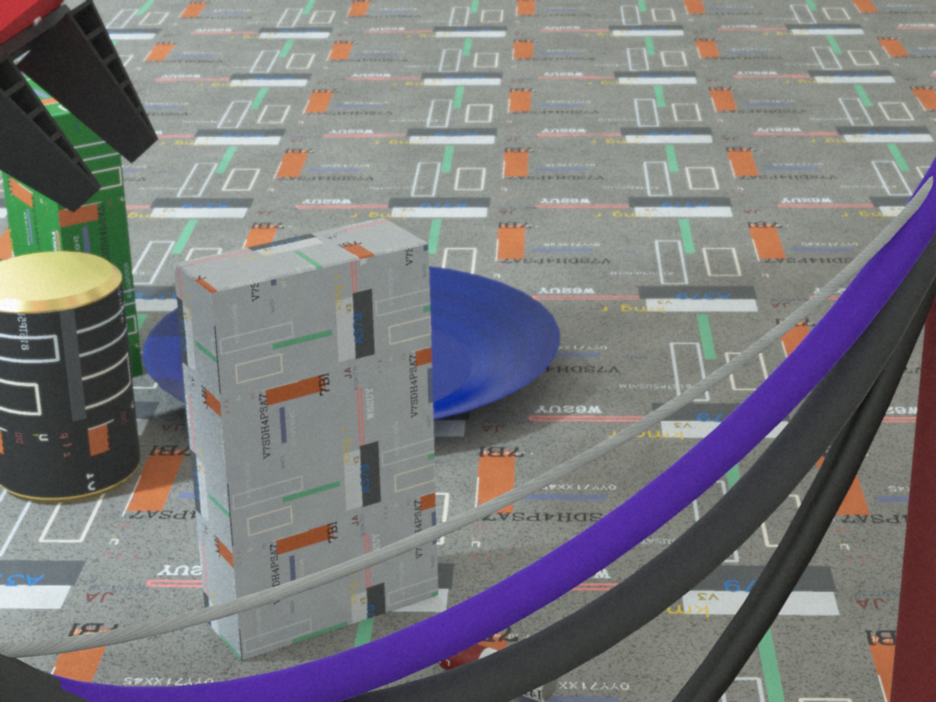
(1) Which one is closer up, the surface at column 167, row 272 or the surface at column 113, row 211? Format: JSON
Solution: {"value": "surface at column 113, row 211"}
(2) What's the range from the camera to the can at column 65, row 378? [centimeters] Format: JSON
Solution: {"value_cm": 87.3}
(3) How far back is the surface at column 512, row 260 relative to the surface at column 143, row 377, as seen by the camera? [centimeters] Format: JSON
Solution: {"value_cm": 16.1}
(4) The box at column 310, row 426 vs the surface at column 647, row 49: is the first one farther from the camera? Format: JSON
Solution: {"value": false}
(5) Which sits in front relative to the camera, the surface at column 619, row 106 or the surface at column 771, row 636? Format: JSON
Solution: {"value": "surface at column 771, row 636"}
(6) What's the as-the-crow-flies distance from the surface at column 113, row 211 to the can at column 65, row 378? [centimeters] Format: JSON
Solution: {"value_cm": 15.4}
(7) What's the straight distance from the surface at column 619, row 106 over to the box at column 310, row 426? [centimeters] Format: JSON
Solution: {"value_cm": 84.3}
